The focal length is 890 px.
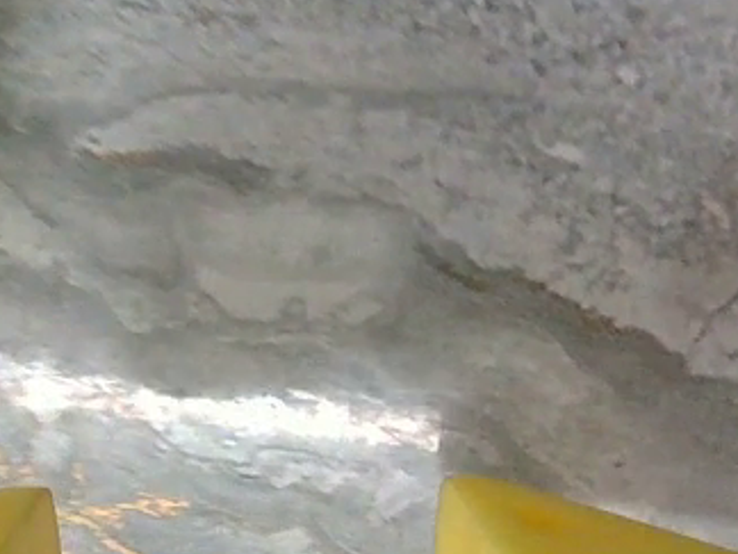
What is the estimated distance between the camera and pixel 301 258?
0.099m

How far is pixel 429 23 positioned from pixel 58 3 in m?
0.040

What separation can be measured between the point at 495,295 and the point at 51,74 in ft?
0.178

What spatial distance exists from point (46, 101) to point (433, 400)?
0.055m

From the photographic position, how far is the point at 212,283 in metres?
0.101

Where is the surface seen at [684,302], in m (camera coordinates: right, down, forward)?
(0.032, 0.002, 0.097)

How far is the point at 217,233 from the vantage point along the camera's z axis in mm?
99

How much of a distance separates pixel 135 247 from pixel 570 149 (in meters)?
0.049

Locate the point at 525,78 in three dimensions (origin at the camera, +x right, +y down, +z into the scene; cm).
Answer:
(1.5, -2.0, 8.9)

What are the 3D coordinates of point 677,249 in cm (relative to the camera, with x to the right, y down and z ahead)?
(3.1, -0.3, 9.5)

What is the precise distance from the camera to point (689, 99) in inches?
3.50

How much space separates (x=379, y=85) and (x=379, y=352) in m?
0.030

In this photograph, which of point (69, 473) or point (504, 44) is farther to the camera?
point (69, 473)

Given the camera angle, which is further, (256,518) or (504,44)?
(256,518)

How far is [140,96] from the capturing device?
0.307ft

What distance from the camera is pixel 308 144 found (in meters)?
0.094

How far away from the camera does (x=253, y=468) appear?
0.111 m

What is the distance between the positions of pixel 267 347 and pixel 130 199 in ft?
0.076

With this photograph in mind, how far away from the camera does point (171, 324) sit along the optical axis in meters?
0.104

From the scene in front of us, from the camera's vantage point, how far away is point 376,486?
0.110m
